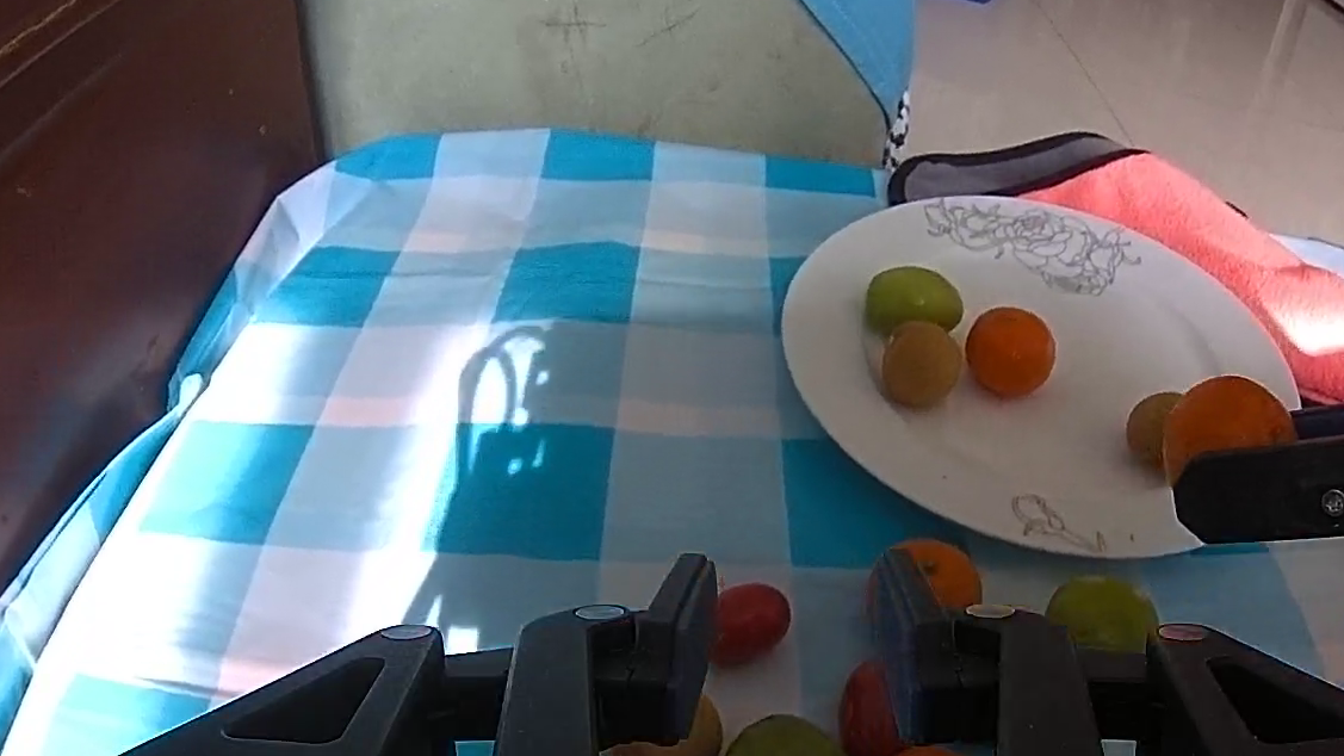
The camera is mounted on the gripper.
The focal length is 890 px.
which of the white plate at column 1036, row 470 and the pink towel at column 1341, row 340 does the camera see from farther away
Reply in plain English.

The pink towel is deeper.

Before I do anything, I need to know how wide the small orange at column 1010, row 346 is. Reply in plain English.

That'd be about 0.033 metres.

